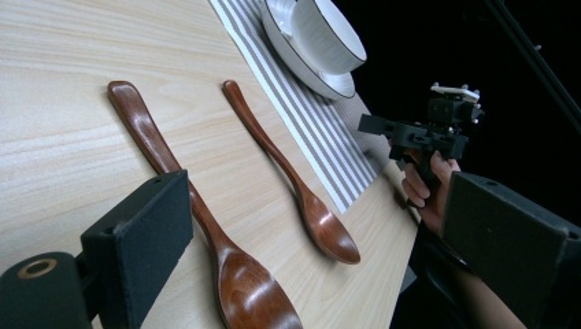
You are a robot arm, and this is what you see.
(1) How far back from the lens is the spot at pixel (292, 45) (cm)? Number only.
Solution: 36.4
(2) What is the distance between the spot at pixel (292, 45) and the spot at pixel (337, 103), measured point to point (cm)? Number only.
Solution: 12.3
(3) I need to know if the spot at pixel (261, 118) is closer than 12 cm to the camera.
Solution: No.
